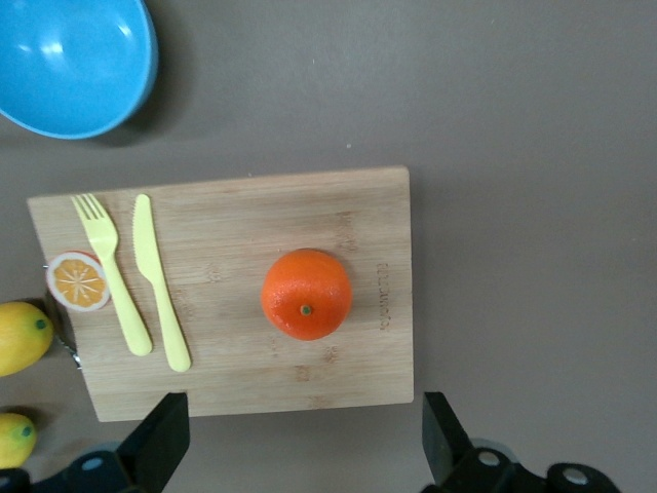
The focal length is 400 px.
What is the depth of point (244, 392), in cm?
40.3
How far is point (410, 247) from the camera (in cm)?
35.6
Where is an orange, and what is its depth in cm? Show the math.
Position in the image: (306, 288)
Edge pixels: (282, 331), (332, 257)
Size in pixels = sqrt((332 - 282)^2 + (331 - 257)^2) = 89 px
Real size ≈ 7.3 cm
Depth = focal length * real size / size in pixels = 400 * 7.3 / 89 = 32.8 cm
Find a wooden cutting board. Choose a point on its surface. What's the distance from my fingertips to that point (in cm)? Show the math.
Where the fingertips would meet: pixel (306, 401), depth ≈ 16.4 cm
Wooden cutting board: pixel (222, 230), depth ≈ 35.0 cm
Forward = object depth - fingertip depth = 35.0 - 16.4 = 18.6 cm
Right of the fingertips ≈ -8.6 cm
Down from the fingertips ≈ -8.0 cm
Straight-line distance = sqrt(forward^2 + right^2 + down^2) = sqrt(18.6^2 + (-8.6)^2 + (-8.0)^2) = 22.0 cm
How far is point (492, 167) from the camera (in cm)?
34.8
